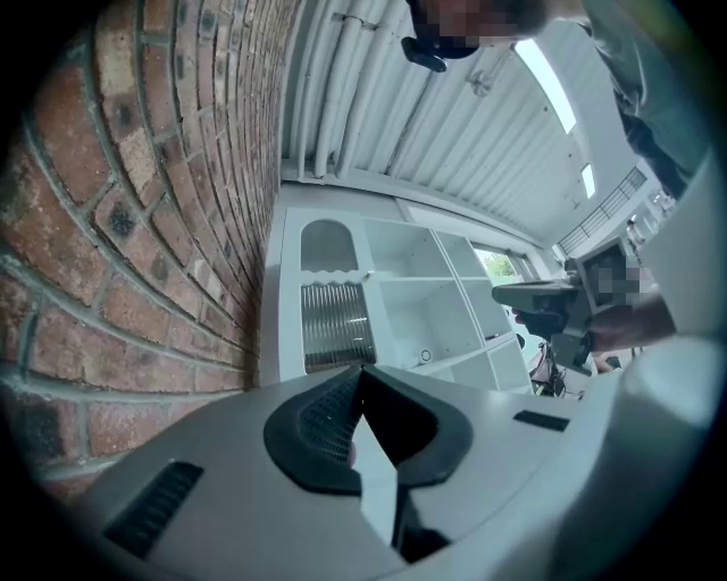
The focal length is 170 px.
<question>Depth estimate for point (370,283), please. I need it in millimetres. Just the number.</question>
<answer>544</answer>
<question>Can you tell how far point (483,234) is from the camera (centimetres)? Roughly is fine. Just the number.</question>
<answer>216</answer>
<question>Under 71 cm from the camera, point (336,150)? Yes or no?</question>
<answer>no</answer>
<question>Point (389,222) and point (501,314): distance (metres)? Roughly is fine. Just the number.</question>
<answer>0.73</answer>
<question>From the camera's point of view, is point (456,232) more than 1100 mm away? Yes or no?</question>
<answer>yes</answer>
